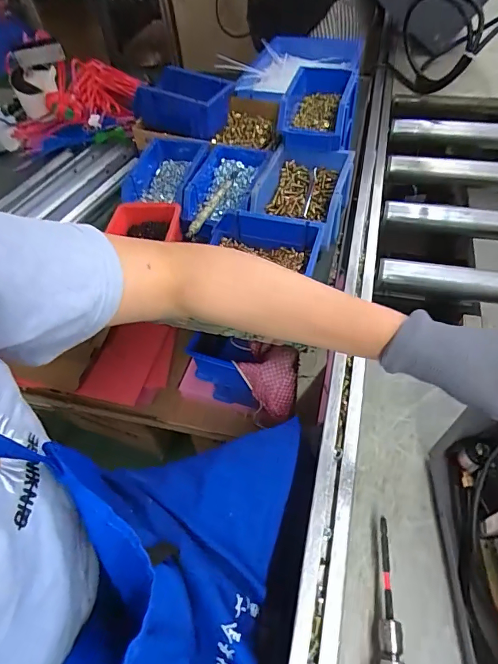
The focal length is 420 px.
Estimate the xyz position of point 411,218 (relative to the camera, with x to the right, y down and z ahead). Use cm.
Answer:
(28.7, -20.2, 74.4)

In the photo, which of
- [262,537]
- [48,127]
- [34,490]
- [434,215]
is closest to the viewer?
[34,490]

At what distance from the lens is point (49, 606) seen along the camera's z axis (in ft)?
0.803

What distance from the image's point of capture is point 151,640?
1.312 ft

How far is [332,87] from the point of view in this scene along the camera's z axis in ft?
2.344

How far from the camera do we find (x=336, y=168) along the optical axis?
65.0 cm

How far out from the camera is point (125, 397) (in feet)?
3.282

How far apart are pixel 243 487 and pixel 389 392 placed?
221 mm

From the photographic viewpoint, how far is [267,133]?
75.3 centimetres

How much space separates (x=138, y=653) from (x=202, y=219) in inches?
20.47

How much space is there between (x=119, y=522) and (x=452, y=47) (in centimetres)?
126.8

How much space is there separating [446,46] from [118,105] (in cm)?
80.5

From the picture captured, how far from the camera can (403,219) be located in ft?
2.460

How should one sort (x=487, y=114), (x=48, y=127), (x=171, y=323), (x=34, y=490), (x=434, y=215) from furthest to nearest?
(x=487, y=114)
(x=48, y=127)
(x=434, y=215)
(x=171, y=323)
(x=34, y=490)

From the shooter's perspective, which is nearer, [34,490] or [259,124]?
[34,490]

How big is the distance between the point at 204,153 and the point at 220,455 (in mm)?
482

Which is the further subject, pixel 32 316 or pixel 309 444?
pixel 309 444

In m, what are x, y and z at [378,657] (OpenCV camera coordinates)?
(0.105, 0.264, 0.340)

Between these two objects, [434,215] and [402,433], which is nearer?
[402,433]

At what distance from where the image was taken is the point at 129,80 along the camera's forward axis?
2.860 feet

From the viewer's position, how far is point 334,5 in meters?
1.021

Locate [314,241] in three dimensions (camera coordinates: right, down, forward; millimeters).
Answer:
(87, -121, 559)

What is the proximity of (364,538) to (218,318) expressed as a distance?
0.859ft
